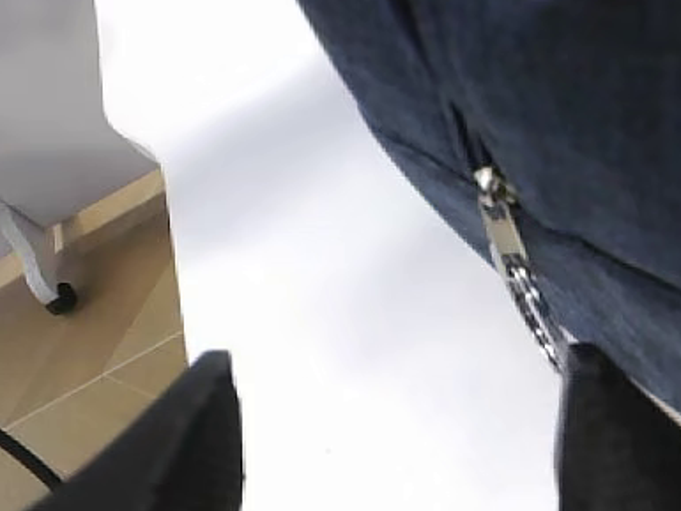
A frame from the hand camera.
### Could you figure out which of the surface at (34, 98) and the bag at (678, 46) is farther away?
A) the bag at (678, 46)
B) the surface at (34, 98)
B) the surface at (34, 98)

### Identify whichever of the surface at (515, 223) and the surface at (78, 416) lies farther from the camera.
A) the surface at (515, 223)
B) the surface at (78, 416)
B) the surface at (78, 416)

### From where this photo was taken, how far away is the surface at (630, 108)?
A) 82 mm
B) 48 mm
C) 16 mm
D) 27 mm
A) 82 mm

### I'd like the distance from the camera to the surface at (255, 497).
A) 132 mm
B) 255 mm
B) 255 mm

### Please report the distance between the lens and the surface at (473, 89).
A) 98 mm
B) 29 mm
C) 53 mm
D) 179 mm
A) 98 mm

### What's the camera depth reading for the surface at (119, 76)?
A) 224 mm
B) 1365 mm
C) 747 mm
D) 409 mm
D) 409 mm

